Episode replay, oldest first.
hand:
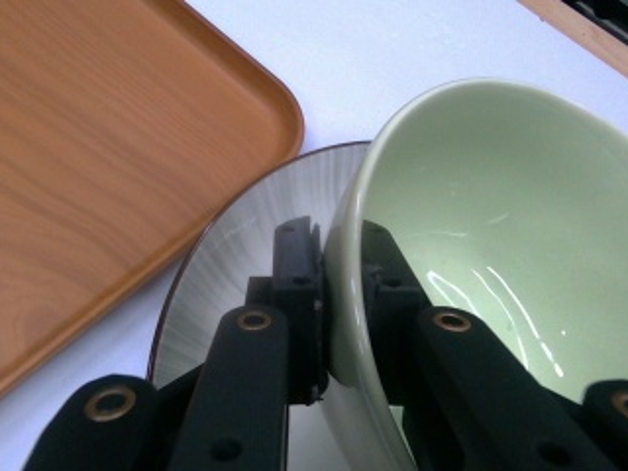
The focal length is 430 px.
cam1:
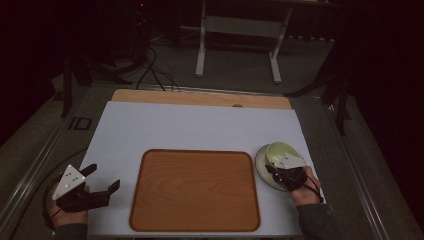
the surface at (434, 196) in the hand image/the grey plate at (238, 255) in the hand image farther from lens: the surface at (434, 196) in the hand image
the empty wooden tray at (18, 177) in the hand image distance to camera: 14 cm
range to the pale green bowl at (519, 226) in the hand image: 17 cm
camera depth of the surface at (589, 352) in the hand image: 15 cm
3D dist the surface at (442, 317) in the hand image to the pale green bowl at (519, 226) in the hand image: 11 cm
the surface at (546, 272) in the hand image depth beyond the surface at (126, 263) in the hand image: 2 cm
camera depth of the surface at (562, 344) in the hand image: 16 cm
